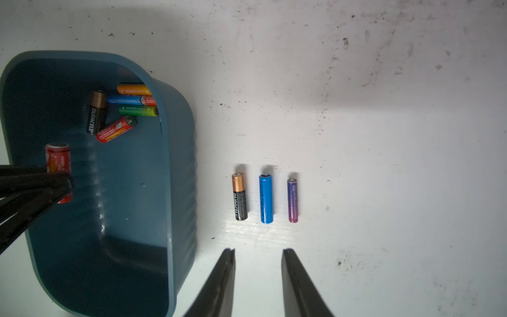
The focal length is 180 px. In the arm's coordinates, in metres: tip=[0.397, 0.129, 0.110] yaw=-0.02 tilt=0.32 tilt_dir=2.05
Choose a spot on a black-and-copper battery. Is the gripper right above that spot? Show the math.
Black-and-copper battery: pixel (238, 177)
Going straight down, the gripper lands at: (268, 193)
Offset right in the picture ≈ -0.031 m
Offset up in the picture ≈ 0.014 m
Picture right, in the arm's axes = (cos(yaw), sin(yaw)) = (cos(-0.02), sin(-0.02)) = (1.000, -0.020)
Picture up, in the arm's axes = (-sin(yaw), cos(yaw)) = (0.020, 1.000)
Move = offset right · picture right + offset up · picture up = -0.031 · (1.000, -0.020) + 0.014 · (0.020, 1.000) = (-0.031, 0.015) m
Target = tip + move = (0.397, 0.129) + (-0.031, 0.015) = (0.366, 0.144) m
Length of the move = √((-0.031)² + 0.015²) = 0.034 m
Lined up (within 0.02 m)? 0.034 ≥ 0.02, so no
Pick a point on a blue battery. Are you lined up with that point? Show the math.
Blue battery: pixel (264, 178)
Going straight down, the gripper lands at: (268, 193)
Offset right in the picture ≈ -0.003 m
Offset up in the picture ≈ 0.015 m
Picture right, in the arm's axes = (cos(yaw), sin(yaw)) = (cos(-0.02), sin(-0.02)) = (1.000, -0.020)
Picture up, in the arm's axes = (-sin(yaw), cos(yaw)) = (0.020, 1.000)
Move = offset right · picture right + offset up · picture up = -0.003 · (1.000, -0.020) + 0.015 · (0.020, 1.000) = (-0.003, 0.015) m
Target = tip + move = (0.397, 0.129) + (-0.003, 0.015) = (0.394, 0.144) m
Length of the move = √((-0.003)² + 0.015²) = 0.015 m
Lined up (within 0.02 m)? 0.015 < 0.02, so yes
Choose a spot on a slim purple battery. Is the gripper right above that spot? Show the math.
Slim purple battery: pixel (291, 182)
Going straight down, the gripper lands at: (268, 193)
Offset right in the picture ≈ 0.023 m
Offset up in the picture ≈ 0.012 m
Picture right, in the arm's axes = (cos(yaw), sin(yaw)) = (cos(-0.02), sin(-0.02)) = (1.000, -0.020)
Picture up, in the arm's axes = (-sin(yaw), cos(yaw)) = (0.020, 1.000)
Move = offset right · picture right + offset up · picture up = 0.023 · (1.000, -0.020) + 0.012 · (0.020, 1.000) = (0.023, 0.012) m
Target = tip + move = (0.397, 0.129) + (0.023, 0.012) = (0.420, 0.141) m
Length of the move = √(0.023² + 0.012²) = 0.026 m
Lined up (within 0.02 m)? 0.026 ≥ 0.02, so no
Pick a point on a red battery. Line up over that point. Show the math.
Red battery: pixel (127, 122)
Going straight down, the gripper lands at: (268, 193)
Offset right in the picture ≈ -0.154 m
Offset up in the picture ≈ 0.067 m
Picture right, in the arm's axes = (cos(yaw), sin(yaw)) = (cos(-0.02), sin(-0.02)) = (1.000, -0.020)
Picture up, in the arm's axes = (-sin(yaw), cos(yaw)) = (0.020, 1.000)
Move = offset right · picture right + offset up · picture up = -0.154 · (1.000, -0.020) + 0.067 · (0.020, 1.000) = (-0.153, 0.070) m
Target = tip + move = (0.397, 0.129) + (-0.153, 0.070) = (0.244, 0.199) m
Length of the move = √((-0.153)² + 0.070²) = 0.168 m
Lined up to begin with (within 0.02 m)? 0.168 ≥ 0.02, so no
